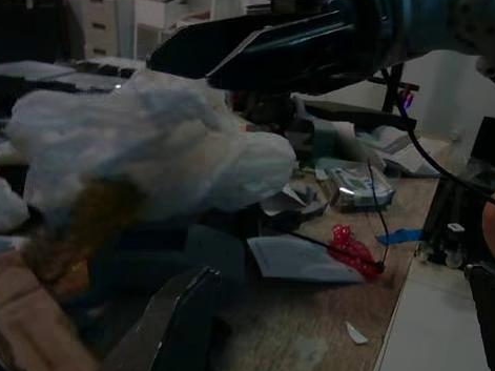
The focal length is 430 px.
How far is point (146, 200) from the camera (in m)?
0.30
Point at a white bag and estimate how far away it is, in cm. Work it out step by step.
Pixel: (162, 134)
Endpoints: (29, 160), (259, 133)
Span in pixels = √((259 - 29)² + (160 - 133)²) = 232 px
Physical span ≈ 16.1 cm
Distance from the camera = focal length × physical span / span in pixels = 430 × 16.1 / 232 = 29.8 cm
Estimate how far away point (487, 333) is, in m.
0.10
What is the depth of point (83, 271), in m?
0.27
